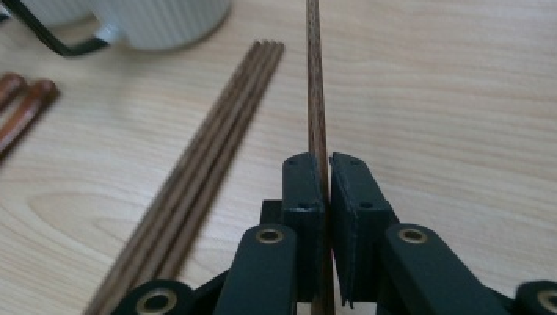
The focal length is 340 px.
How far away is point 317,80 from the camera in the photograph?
114 millimetres

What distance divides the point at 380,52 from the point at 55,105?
0.632 feet

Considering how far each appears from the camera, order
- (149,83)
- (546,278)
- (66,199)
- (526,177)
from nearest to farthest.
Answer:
(546,278) < (526,177) < (66,199) < (149,83)

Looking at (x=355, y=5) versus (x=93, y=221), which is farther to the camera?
(x=355, y=5)

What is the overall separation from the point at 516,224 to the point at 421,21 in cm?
13.4

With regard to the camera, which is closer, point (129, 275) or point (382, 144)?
point (129, 275)

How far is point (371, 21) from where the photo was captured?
213 millimetres

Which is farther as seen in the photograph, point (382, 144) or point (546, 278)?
point (382, 144)

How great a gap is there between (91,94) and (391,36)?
182mm

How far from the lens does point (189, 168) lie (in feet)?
0.545

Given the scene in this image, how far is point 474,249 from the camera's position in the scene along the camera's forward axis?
136mm

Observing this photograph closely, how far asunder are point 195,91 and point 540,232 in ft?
0.598

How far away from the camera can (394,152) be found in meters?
0.163

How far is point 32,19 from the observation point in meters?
0.159

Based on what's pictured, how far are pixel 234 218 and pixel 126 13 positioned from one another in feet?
0.420

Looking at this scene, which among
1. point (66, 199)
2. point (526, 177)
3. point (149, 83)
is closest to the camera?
point (526, 177)

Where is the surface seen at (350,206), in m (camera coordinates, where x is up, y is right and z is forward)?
(-0.011, 0.017, 0.077)

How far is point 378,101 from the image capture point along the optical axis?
181mm

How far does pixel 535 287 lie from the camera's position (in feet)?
0.177

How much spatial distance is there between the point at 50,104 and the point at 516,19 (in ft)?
0.932

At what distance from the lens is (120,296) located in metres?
0.139

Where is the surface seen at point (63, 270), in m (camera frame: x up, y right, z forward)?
(-0.049, -0.094, 0.151)

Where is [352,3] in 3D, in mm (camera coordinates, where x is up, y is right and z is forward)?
(102, 49, 224)
